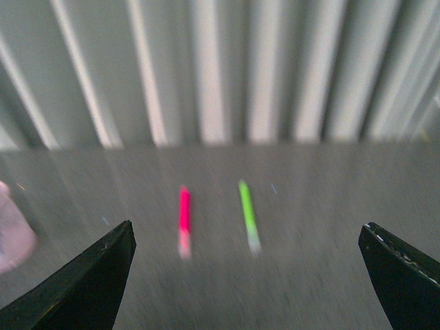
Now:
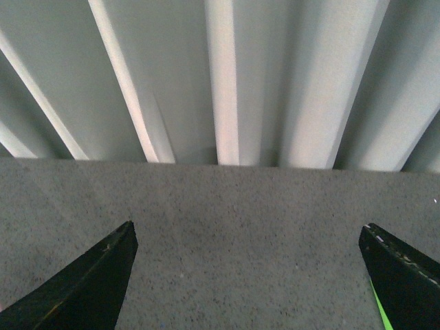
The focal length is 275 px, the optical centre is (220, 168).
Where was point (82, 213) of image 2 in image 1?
[53, 174]
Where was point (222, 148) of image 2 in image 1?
[154, 130]
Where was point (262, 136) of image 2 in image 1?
[181, 121]
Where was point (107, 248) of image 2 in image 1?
on the gripper
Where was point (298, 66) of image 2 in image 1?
[192, 71]
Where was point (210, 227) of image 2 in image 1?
[142, 174]
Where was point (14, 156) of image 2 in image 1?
[0, 149]
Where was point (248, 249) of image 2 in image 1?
[166, 182]
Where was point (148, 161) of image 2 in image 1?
[103, 145]
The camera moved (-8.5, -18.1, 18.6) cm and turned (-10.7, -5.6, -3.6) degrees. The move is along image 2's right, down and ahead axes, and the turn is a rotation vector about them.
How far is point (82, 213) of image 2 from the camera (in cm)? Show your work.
Match in image 1: (53, 174)
Lens distortion: small
Corrected for the turn = (53, 174) rotated by (10.7, 5.6, 3.6) degrees = (87, 114)
Disparity in y = 114 − 213 = -99 px
Pixels from centre = 114 − 168 = -54 px
Depth = (focal length × move down − pixels from centre × move ahead) / disparity = (275 × (-18.1) − (-54) × 18.6) / (-99) = (-4977.5 − (-1004.4)) / (-99) = -3973.1 / (-99) = 40.1 cm
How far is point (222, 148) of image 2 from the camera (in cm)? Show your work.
Match in image 1: (154, 130)
Lens distortion: small
Corrected for the turn = (154, 130) rotated by (10.7, 5.6, 3.6) degrees = (184, 73)
Disparity in y = 73 − 148 = -75 px
Pixels from centre = 73 − 168 = -95 px
Depth = (focal length × move down − pixels from centre × move ahead) / disparity = (275 × (-18.1) − (-95) × 18.6) / (-75) = (-4977.5 − (-1767)) / (-75) = -3210.5 / (-75) = 42.8 cm
